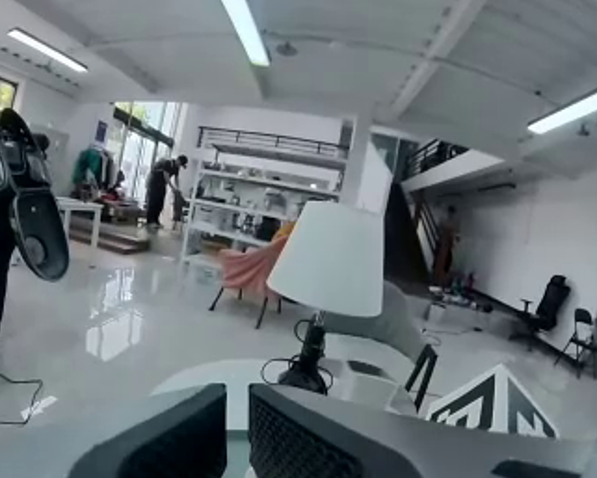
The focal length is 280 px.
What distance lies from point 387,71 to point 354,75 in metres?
0.41

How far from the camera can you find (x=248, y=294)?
9.915ft

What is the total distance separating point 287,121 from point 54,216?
4.48 meters

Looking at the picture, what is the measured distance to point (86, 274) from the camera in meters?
2.42

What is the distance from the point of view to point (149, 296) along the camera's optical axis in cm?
236.9

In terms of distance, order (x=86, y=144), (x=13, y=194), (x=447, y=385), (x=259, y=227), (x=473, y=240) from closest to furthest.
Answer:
(x=13, y=194) < (x=447, y=385) < (x=259, y=227) < (x=86, y=144) < (x=473, y=240)

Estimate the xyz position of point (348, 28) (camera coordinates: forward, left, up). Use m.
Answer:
(2.410, -0.559, 2.008)

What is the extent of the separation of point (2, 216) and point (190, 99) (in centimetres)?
388.9

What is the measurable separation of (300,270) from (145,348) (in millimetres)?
1601

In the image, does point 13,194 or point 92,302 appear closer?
point 13,194

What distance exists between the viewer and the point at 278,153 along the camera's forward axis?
12.267ft

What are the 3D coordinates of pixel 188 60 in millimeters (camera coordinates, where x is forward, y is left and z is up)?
(3202, 1358, 2418)

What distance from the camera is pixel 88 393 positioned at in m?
0.99

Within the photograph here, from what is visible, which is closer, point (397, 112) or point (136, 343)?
point (136, 343)

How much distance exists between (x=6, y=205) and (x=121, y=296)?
61.19 inches

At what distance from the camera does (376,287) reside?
1.617 feet

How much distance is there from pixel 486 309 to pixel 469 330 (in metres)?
0.58

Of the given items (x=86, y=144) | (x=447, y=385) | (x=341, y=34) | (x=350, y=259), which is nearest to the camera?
(x=350, y=259)

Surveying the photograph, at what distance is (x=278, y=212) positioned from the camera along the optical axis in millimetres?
3557

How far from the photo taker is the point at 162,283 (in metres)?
2.82

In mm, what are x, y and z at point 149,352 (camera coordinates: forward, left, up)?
(1528, 918, -729)

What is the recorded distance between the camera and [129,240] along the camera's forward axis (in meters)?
3.65
